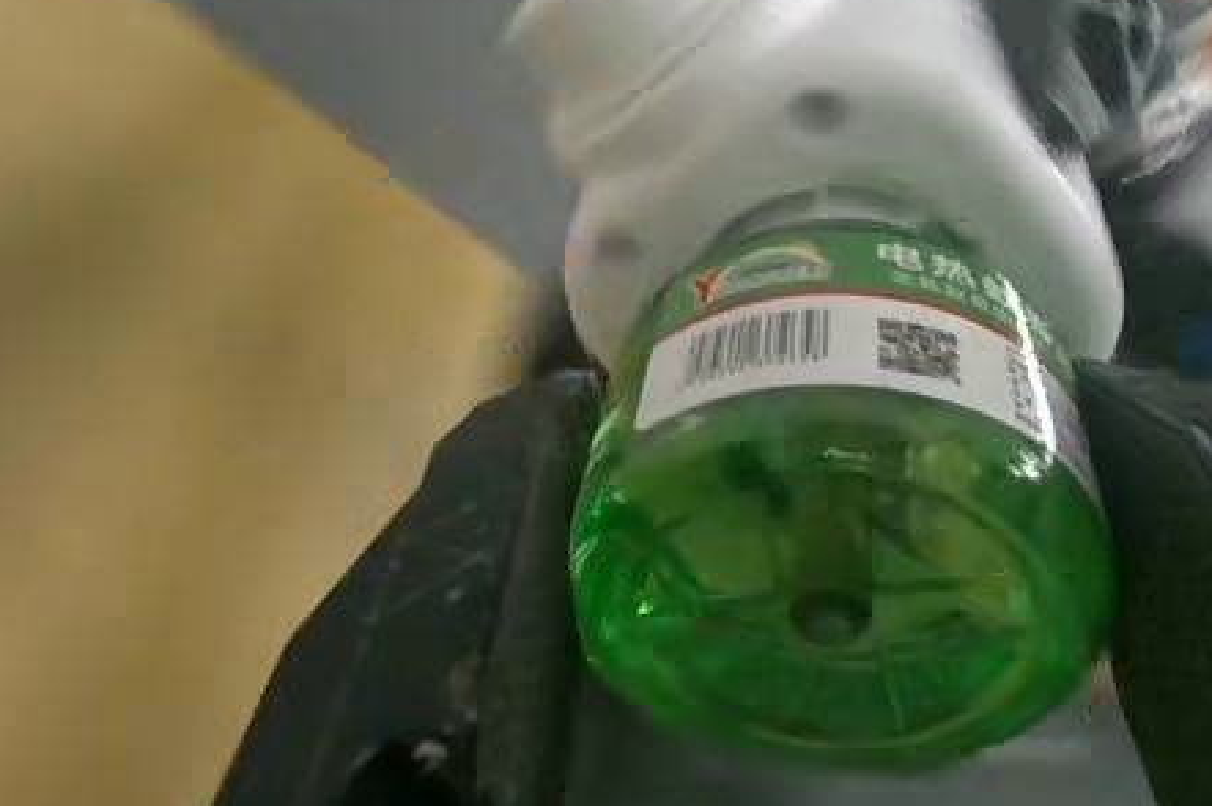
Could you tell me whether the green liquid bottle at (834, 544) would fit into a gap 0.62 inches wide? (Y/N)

N.

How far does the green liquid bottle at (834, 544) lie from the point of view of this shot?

7.5 centimetres.

